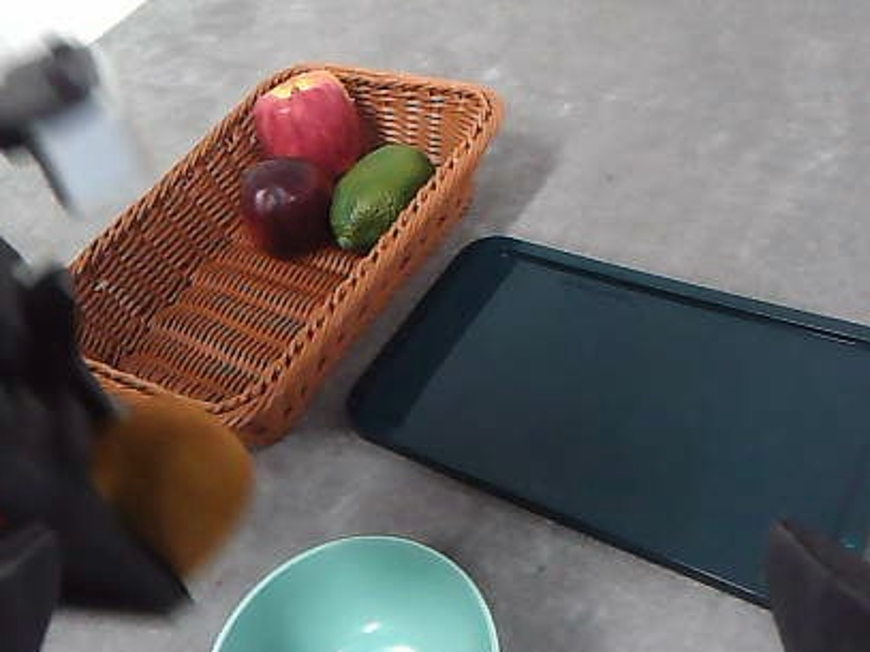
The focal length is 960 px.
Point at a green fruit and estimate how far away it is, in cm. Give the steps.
Position in the image: (379, 191)
Opposite edges: (334, 237), (414, 148)
Apparent size = √((414 − 334)² + (237 − 148)²) = 120 px
True size ≈ 7.6 cm
Depth = focal length × true size ÷ apparent size = 960 × 7.6 ÷ 120 = 60.8 cm
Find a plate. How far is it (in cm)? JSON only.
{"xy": [640, 400], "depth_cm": 49.6}
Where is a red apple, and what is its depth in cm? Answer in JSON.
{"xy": [308, 118], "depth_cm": 62.3}
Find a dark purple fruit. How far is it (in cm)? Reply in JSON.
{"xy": [281, 199], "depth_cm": 59.0}
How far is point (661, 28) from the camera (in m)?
0.738
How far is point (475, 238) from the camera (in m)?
0.617
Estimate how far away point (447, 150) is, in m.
0.643
